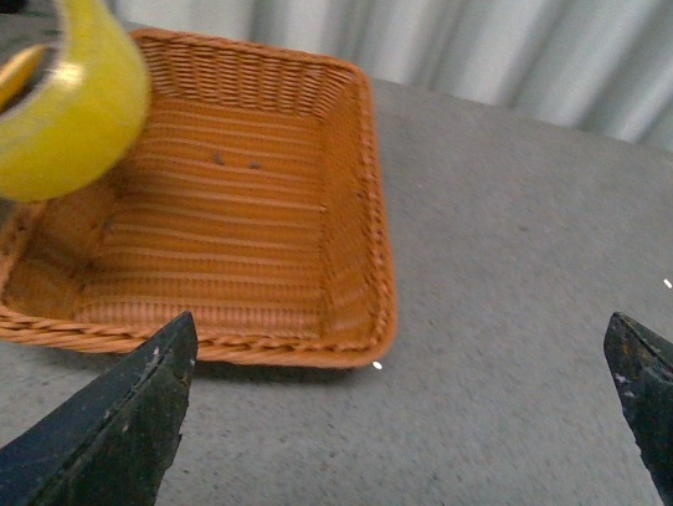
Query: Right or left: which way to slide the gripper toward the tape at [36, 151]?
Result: left
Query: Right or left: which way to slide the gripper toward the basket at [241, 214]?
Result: left
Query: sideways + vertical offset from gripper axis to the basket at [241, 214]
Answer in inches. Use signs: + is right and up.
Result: [-4.0, -5.4]
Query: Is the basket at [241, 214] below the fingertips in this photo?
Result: no
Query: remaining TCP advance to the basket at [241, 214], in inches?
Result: 11.1
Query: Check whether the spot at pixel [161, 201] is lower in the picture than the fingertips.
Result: no
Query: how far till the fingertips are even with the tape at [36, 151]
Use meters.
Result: 0.120
